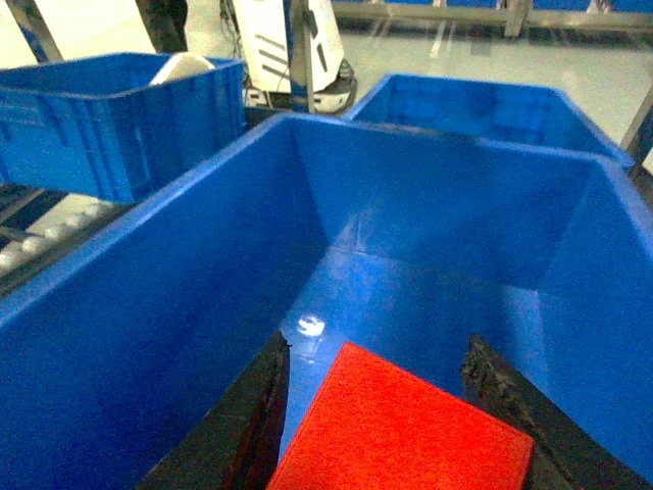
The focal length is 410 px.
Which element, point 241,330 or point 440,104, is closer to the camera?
point 241,330

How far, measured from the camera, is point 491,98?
0.783 metres

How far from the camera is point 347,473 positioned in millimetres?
65

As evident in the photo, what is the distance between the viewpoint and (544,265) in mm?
468

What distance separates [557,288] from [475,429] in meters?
0.398

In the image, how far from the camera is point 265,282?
466 mm

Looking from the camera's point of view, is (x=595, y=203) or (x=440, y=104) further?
(x=440, y=104)

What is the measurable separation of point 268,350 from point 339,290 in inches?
15.73

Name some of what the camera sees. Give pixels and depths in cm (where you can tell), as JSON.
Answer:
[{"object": "magnetic block", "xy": [403, 434], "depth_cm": 7.0}, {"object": "big blue tub", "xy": [429, 236]}]

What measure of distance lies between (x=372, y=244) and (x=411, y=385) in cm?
45.3

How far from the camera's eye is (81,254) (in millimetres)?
239

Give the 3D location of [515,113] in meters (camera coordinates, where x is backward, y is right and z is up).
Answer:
(-0.781, 0.342, 0.269)

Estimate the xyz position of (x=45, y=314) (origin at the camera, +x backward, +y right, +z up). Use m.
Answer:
(-0.211, -0.150, -0.031)

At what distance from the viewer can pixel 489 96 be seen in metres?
0.783

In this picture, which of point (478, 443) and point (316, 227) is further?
point (316, 227)

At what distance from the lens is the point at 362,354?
3.32 inches

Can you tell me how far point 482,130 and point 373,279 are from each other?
0.486m

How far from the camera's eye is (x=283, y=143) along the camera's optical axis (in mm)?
466
